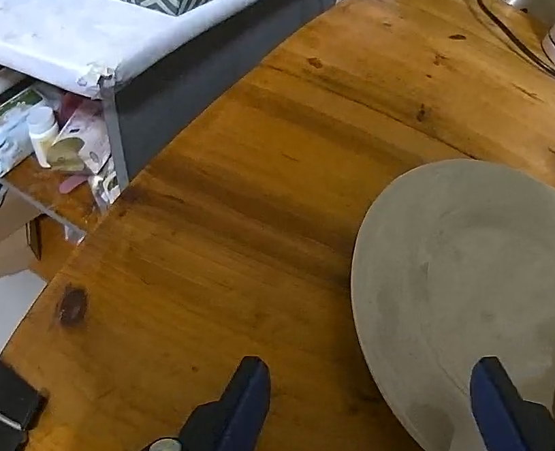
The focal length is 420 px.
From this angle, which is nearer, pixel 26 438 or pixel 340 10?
pixel 26 438

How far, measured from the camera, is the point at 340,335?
14.1cm

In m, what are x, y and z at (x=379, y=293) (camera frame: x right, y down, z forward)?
(0.034, 0.023, 0.135)

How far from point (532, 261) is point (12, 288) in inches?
37.30

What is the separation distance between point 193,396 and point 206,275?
4.4 cm

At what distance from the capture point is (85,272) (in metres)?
0.145

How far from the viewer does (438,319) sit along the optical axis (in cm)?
14.0

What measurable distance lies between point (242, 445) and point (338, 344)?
0.065 meters

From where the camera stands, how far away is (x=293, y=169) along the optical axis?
0.609 ft

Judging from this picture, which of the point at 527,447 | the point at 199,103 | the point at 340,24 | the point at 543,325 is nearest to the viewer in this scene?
the point at 527,447

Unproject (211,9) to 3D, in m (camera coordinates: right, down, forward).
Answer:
(-0.056, -0.161, 0.284)

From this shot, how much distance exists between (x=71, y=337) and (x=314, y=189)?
114 millimetres

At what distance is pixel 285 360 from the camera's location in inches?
5.28

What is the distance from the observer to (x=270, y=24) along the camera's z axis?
39.4 cm

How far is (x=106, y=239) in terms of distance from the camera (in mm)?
154

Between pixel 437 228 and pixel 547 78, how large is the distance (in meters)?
0.263

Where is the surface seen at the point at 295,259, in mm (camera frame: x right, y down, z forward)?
(7, 13, 158)

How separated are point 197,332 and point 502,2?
21.13 inches

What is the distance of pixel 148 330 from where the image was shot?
135 millimetres

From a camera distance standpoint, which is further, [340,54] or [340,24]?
[340,24]

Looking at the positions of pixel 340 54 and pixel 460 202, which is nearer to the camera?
pixel 460 202

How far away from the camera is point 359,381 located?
0.132m

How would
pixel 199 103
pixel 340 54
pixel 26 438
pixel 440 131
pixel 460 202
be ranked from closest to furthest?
pixel 26 438 → pixel 460 202 → pixel 440 131 → pixel 340 54 → pixel 199 103
